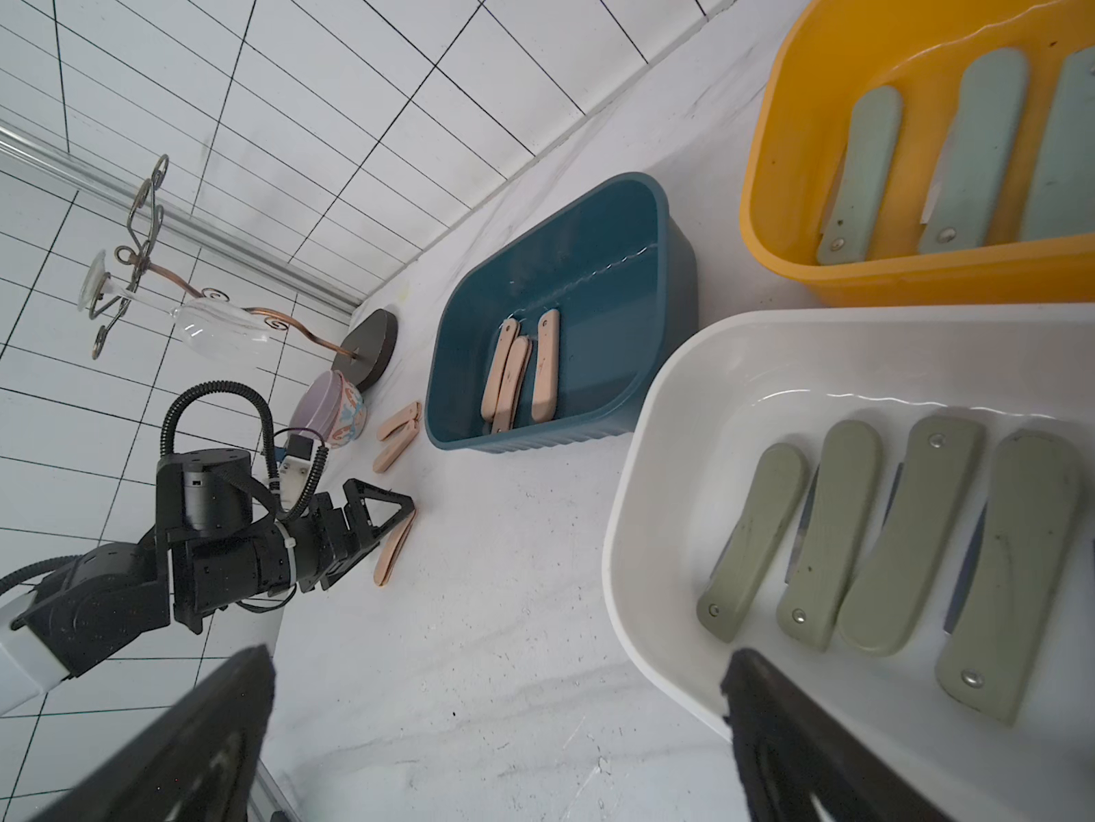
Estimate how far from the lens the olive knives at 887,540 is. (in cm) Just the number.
19.6

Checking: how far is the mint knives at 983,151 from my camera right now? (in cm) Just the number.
20.7

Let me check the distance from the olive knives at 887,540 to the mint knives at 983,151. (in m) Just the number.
0.170

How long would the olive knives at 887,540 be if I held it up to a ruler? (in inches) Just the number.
3.9

